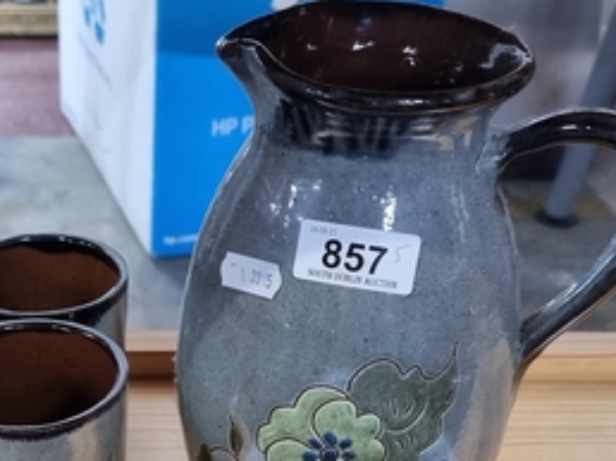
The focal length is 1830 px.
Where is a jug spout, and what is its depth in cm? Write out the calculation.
Pixel: (378, 56)
Endpoints: (216, 48), (533, 65)
Apparent size = √((533 - 216)² + (65 - 48)²) = 317 px
Physical size ≈ 12.6 cm
Depth = focal length · physical size / apparent size = 1830 · 12.6 / 317 = 72.7 cm
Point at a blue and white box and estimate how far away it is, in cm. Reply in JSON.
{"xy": [177, 65], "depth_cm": 165.7}
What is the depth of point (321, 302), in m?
0.683
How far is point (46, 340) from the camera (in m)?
0.782
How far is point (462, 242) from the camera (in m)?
0.679
